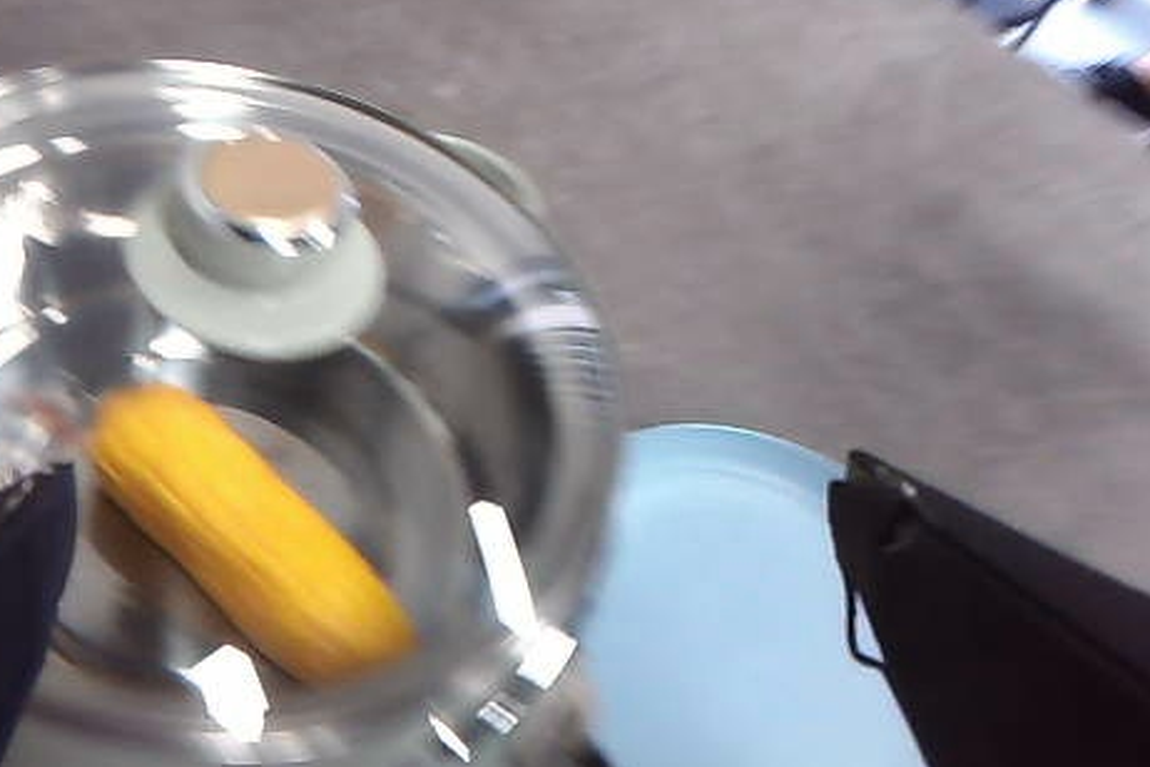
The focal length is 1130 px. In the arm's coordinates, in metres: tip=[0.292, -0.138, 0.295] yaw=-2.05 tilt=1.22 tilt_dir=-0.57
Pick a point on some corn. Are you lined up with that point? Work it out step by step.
Corn: at (247, 526)
Spot straight below the gripper: below the image
Gap right in the image ≈ -0.021 m
Gap up in the image ≈ 0.129 m
Image right, in the arm's axes = (cos(yaw), sin(yaw)) = (cos(-2.05), sin(-2.05)) = (-0.461, -0.887)
Image up, in the arm's axes = (-sin(yaw), cos(yaw)) = (0.887, -0.461)
Move = gap right · image right + gap up · image up = -0.021 · (-0.461, -0.887) + 0.129 · (0.887, -0.461) = (0.124, -0.041) m
Target = tip + move = (0.292, -0.138) + (0.124, -0.041) = (0.416, -0.179) m
Length of the move = √(0.124² + (-0.041)²) = 0.131 m
Lined up (within 0.02 m)? 0.131 ≥ 0.02, so no
